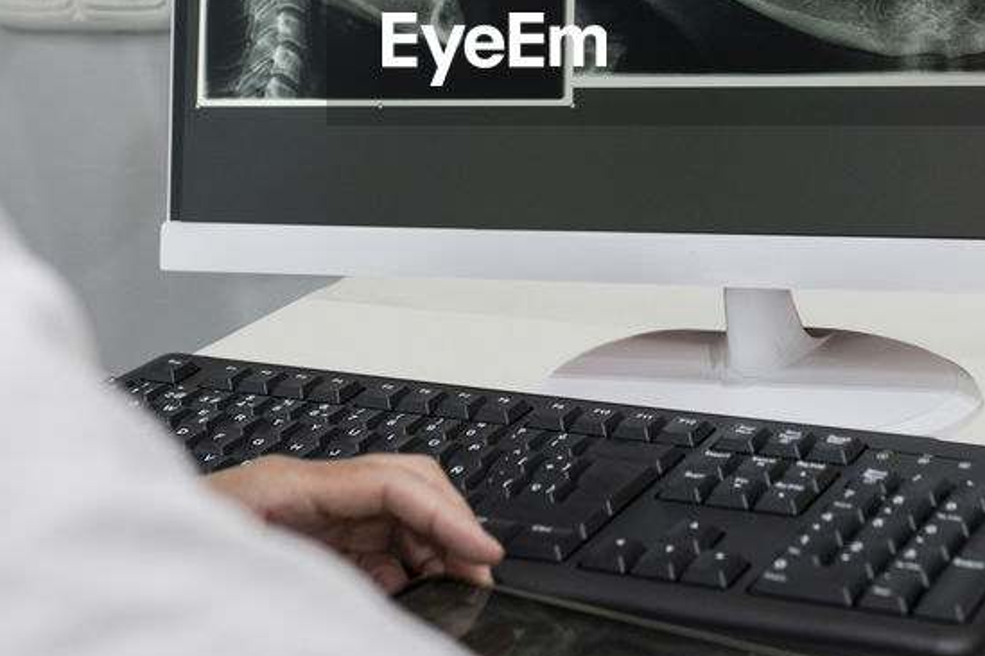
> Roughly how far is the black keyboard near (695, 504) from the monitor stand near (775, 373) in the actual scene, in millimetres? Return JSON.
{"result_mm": 217}
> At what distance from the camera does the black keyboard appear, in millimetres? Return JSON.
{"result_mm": 1001}
